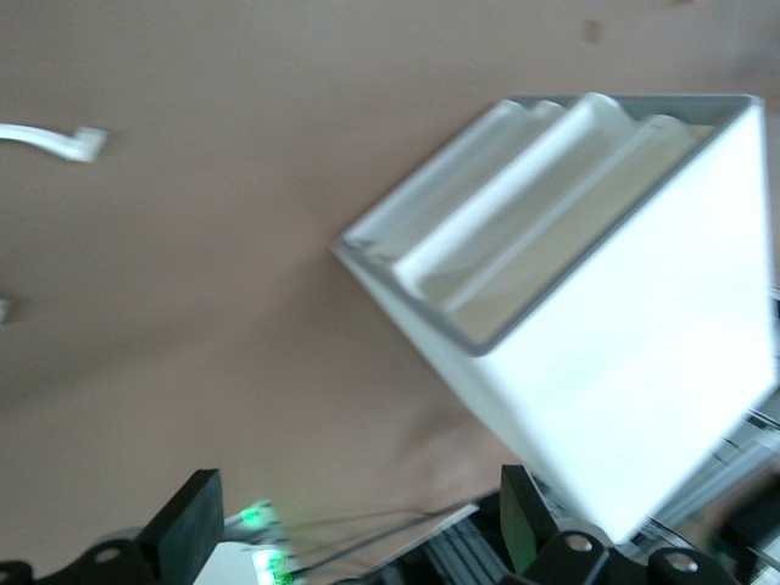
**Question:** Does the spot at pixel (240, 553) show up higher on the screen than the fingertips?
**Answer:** No.

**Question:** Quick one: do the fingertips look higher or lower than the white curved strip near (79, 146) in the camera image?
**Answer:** Lower.

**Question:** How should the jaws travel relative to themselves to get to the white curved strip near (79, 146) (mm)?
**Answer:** 253 millimeters left, 168 millimeters up, 243 millimeters forward.

